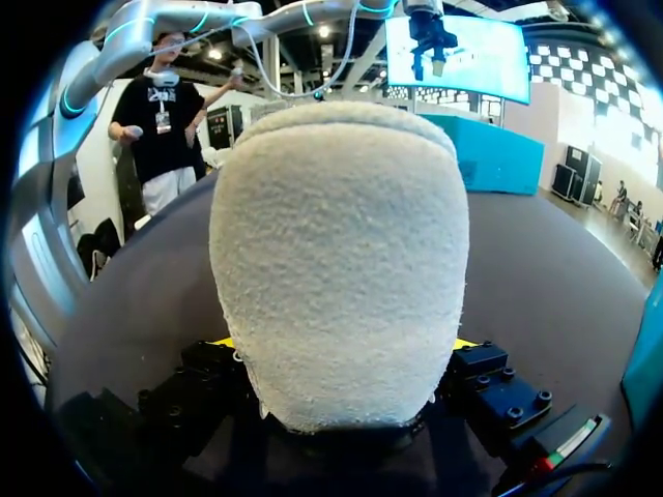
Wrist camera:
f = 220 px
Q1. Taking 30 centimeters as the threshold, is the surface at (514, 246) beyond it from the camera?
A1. no

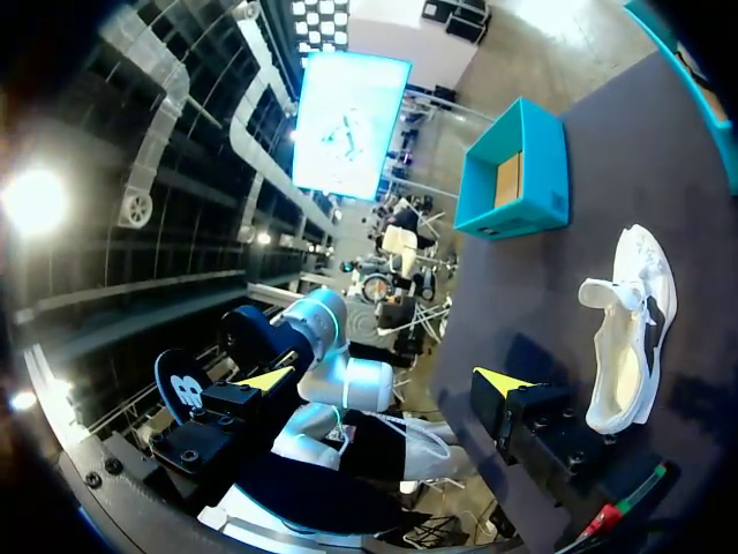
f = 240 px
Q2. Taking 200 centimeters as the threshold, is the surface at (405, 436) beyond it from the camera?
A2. no

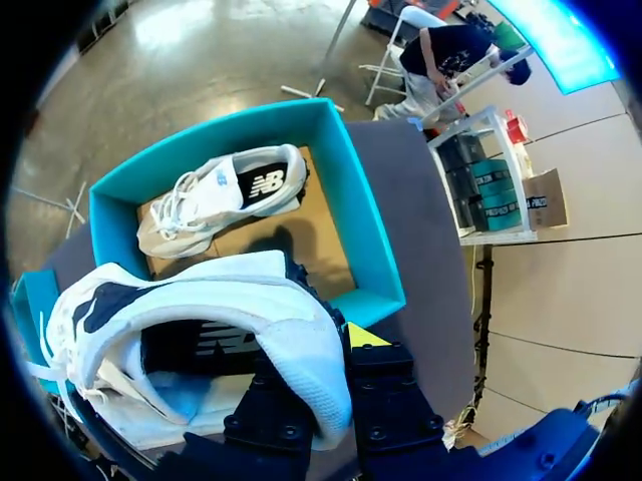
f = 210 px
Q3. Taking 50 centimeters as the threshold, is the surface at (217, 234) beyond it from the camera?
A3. no

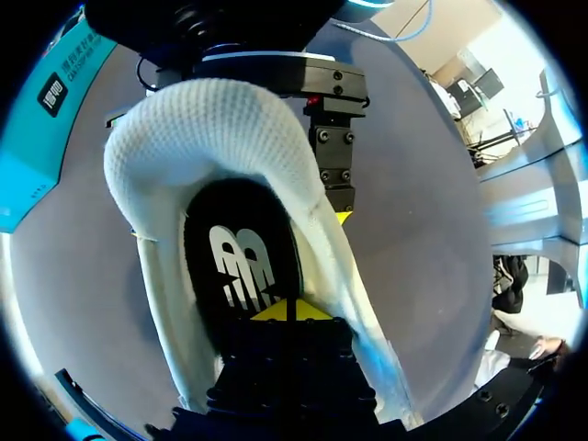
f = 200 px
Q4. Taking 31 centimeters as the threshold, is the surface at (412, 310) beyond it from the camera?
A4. no

